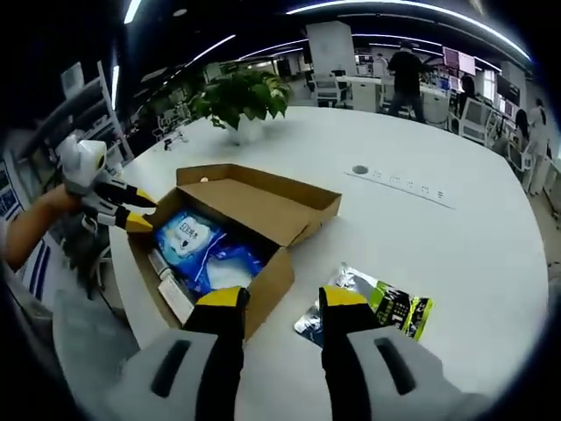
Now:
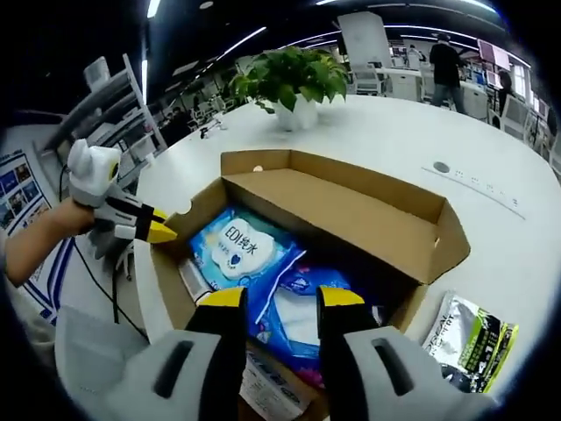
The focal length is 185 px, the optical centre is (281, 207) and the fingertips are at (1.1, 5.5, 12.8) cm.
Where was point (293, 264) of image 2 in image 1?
[217, 242]
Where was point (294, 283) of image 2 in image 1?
[217, 254]
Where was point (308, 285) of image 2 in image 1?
[227, 255]
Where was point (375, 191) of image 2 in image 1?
[287, 193]
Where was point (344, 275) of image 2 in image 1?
[248, 248]
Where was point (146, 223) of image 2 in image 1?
[125, 214]
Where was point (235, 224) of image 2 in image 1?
[186, 221]
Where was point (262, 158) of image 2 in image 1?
[208, 171]
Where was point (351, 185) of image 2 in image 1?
[270, 189]
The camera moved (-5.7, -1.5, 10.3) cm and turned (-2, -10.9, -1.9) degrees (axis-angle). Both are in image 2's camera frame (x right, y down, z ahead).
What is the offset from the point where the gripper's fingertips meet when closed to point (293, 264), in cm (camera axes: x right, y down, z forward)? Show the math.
In image 1: (217, 242)
Lens distortion: too large to triangulate
Estimated depth ≈ 17.5 cm
Right of the camera ≈ 1.2 cm
Down from the camera ≈ 5.6 cm
Offset = (right, down, depth) - fingertips = (1.2, 5.6, 17.5) - (1.1, 5.5, 12.8) = (0.1, 0.1, 4.7) cm
If I closed now, would that point be between the fingertips? no
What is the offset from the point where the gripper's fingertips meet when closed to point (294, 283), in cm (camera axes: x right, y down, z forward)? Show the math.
In image 1: (217, 254)
Lens distortion: too large to triangulate
Estimated depth ≈ 16.6 cm
Right of the camera ≈ 1.2 cm
Down from the camera ≈ 7.3 cm
Offset = (right, down, depth) - fingertips = (1.2, 7.3, 16.6) - (1.1, 5.5, 12.8) = (0.1, 1.8, 3.8) cm
If I closed now, would that point be between the fingertips? no
